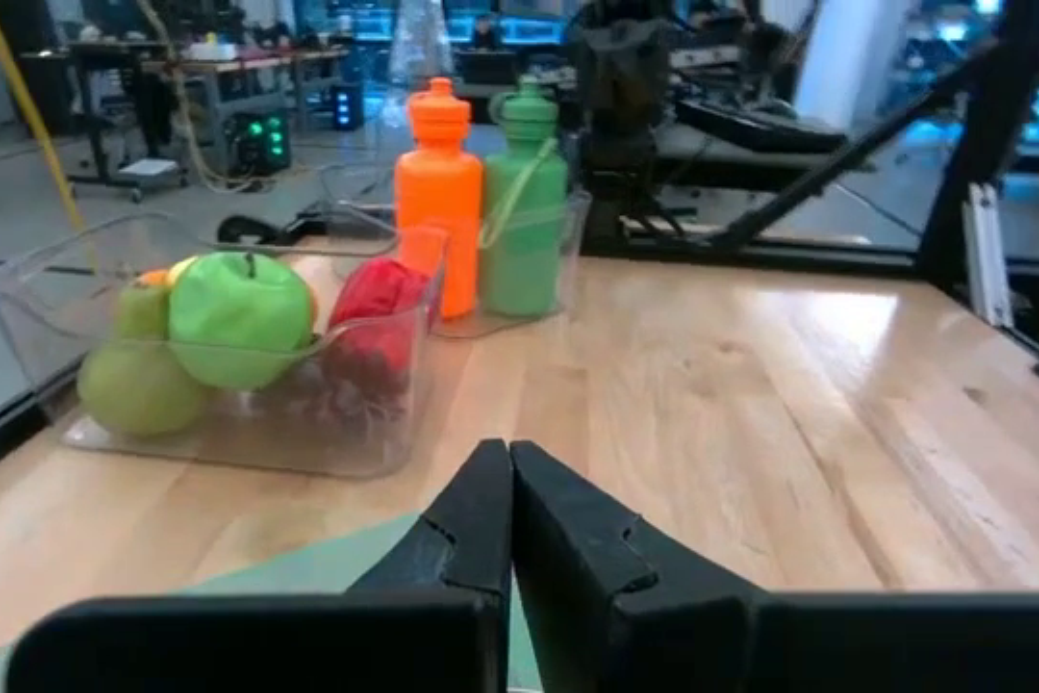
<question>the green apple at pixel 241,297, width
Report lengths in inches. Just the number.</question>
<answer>2.9</answer>
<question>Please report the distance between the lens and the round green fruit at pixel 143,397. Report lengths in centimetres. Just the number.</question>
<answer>34.5</answer>
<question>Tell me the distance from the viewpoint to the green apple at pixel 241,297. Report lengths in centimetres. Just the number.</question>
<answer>32.4</answer>
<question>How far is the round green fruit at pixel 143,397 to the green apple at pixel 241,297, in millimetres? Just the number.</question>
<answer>85</answer>
